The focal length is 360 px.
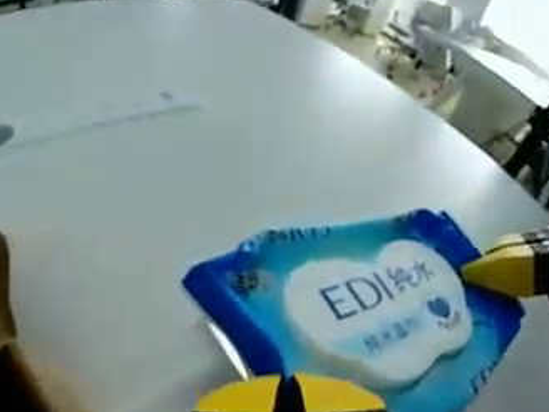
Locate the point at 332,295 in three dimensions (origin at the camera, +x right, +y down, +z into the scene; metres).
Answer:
(0.025, 0.038, 0.148)

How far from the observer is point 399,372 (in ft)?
0.412

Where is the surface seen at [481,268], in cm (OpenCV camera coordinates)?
(12.0, 3.6, 17.9)

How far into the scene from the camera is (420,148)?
0.497m

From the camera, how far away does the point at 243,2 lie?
92.1 cm

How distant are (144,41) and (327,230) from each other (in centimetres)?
54.1

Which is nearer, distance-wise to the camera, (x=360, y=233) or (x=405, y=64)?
(x=360, y=233)

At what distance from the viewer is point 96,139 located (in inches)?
13.03

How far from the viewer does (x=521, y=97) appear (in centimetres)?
155.7

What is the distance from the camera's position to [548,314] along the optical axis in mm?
309

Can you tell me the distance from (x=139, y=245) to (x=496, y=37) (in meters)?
4.836

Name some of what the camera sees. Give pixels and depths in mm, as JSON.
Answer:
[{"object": "flat strip", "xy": [87, 118], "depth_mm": 352}, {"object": "blue wipes pack", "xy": [355, 314], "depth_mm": 143}, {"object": "white table", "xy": [179, 173], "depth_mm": 326}]

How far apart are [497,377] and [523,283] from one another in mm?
142

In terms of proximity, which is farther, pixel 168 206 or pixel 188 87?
pixel 188 87

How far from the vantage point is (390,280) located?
0.538ft

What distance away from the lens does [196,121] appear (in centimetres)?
39.5

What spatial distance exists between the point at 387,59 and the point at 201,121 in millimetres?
3876

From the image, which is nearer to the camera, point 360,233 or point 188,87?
point 360,233
